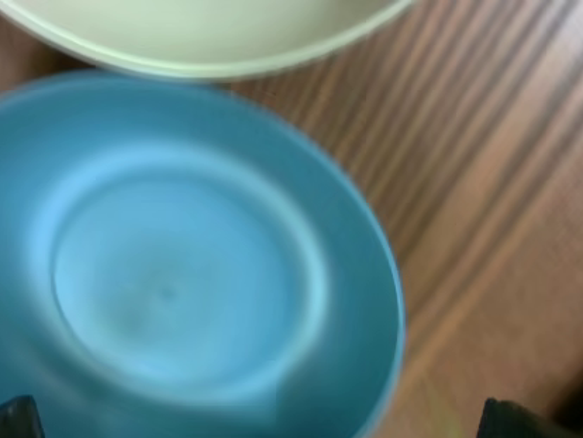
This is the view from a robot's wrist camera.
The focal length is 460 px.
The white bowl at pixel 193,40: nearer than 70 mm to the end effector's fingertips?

no

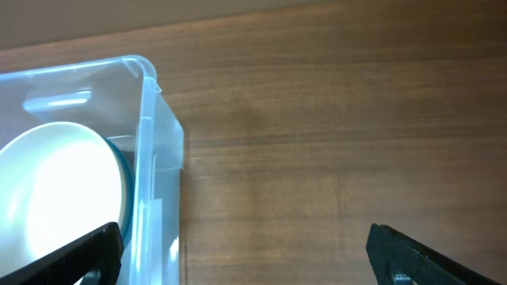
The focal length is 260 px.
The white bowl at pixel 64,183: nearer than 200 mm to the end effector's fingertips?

no

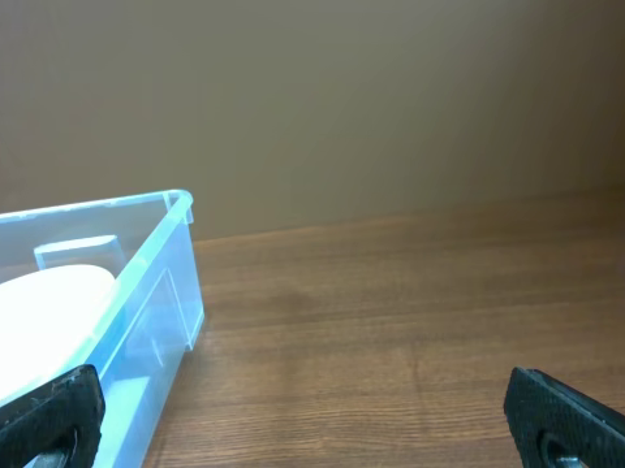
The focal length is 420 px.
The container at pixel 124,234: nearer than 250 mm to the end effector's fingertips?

no

